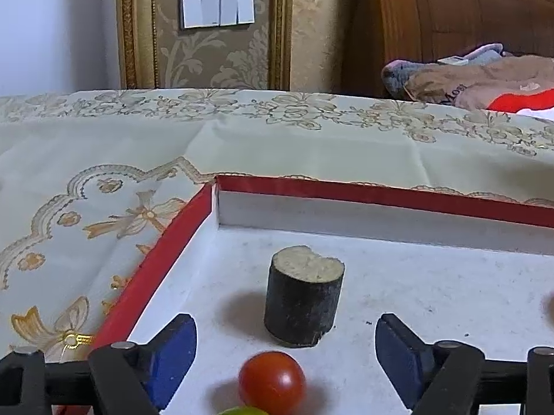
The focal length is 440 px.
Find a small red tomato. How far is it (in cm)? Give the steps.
Pixel: (272, 384)
Edge pixels: (242, 367), (303, 397)
Size in the image = sqrt((303 - 242)^2 + (397 - 367)^2) = 68 px
True size ≈ 2.5 cm
Depth = focal length * true size / size in the image = 440 * 2.5 / 68 = 16.2 cm
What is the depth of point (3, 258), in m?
0.238
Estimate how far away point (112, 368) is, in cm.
8.6
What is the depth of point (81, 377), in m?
0.087
